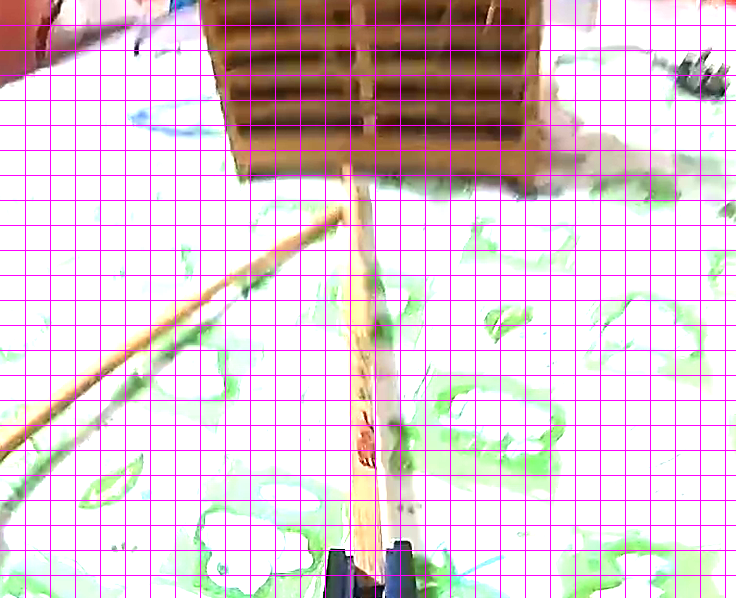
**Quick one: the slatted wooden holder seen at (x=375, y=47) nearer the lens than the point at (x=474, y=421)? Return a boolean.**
False

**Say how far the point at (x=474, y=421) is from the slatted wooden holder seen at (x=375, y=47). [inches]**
6.4

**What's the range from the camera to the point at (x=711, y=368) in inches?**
6.9

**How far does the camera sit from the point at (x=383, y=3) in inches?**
9.4

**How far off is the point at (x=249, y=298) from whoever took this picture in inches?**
8.9

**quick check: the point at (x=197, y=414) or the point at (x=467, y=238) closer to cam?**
point at (x=197, y=414)

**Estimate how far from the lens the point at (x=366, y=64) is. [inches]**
10.1

